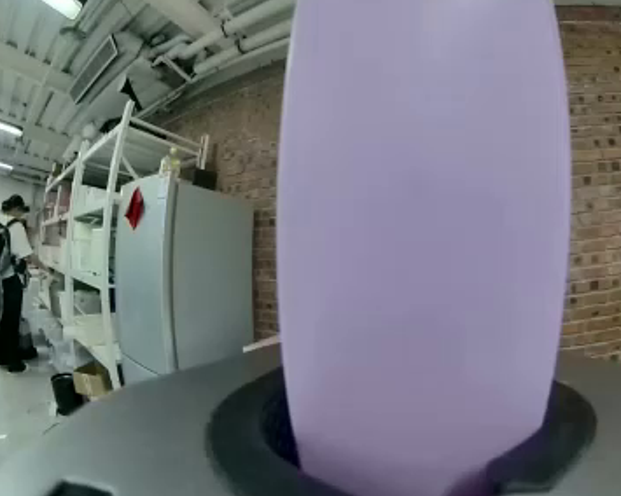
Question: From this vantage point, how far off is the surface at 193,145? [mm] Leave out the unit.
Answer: 1838

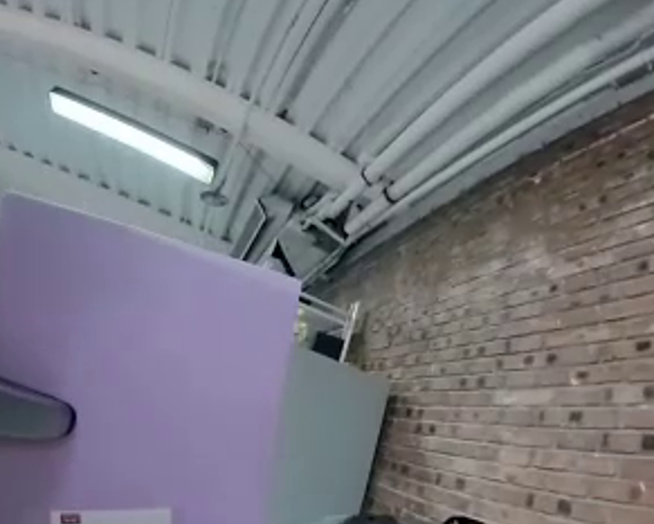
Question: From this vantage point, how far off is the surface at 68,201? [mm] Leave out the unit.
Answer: 3298

